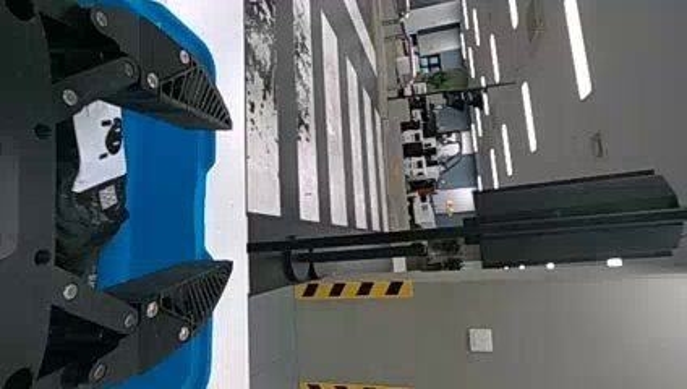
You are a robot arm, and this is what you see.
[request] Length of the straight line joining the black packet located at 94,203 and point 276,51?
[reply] Looks like 248.4 cm.
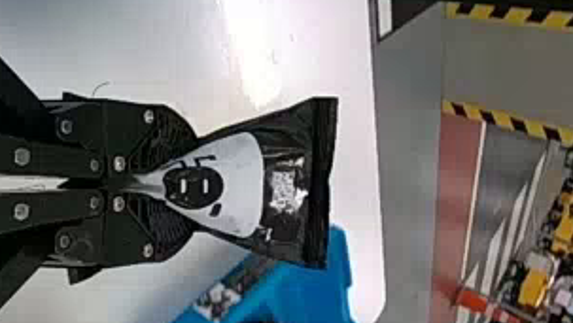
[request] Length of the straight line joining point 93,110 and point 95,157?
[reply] Looks like 1.6 cm.
